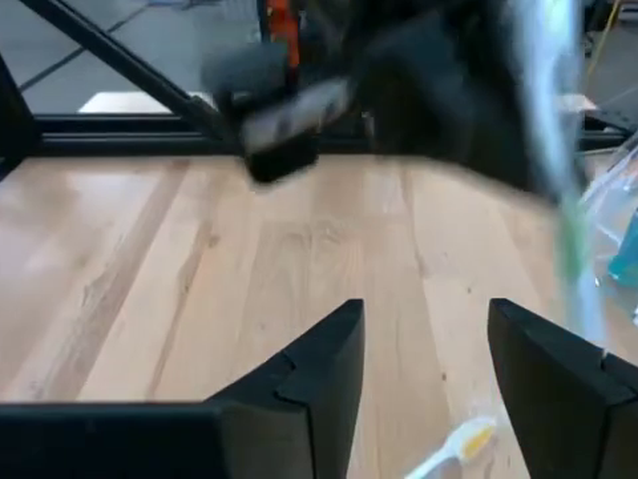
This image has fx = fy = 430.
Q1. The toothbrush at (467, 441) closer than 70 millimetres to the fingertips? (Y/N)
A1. N

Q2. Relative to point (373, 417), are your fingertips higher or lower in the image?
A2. higher

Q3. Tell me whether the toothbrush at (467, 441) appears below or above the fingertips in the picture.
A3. below

